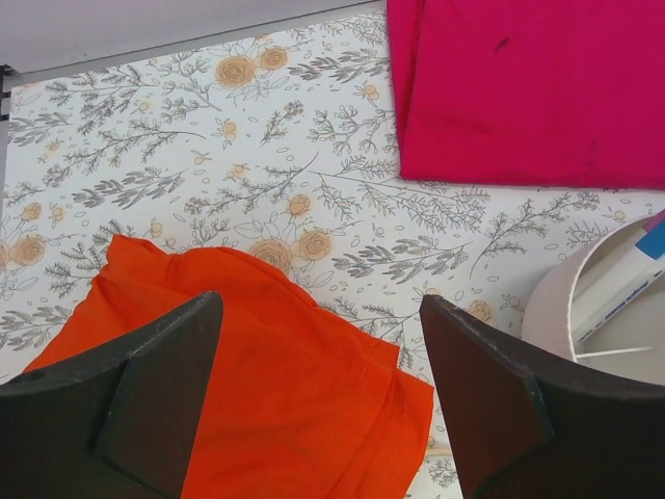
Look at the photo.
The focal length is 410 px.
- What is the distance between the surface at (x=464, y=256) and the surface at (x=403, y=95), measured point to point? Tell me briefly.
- Just about 6.1 in.
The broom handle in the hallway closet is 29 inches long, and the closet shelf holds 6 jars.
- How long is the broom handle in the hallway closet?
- 29 inches
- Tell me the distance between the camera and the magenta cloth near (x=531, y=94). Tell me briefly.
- Its depth is about 13.7 in.
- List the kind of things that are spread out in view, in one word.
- Cloths
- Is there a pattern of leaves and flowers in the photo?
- Yes, there is.
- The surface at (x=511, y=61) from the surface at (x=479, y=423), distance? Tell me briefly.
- roughly 14.1 in
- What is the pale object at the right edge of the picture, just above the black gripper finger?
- It is a white open container with a curved rim.
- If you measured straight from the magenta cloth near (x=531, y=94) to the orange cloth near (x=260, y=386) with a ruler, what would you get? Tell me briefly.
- Straight line: 12.8 in.
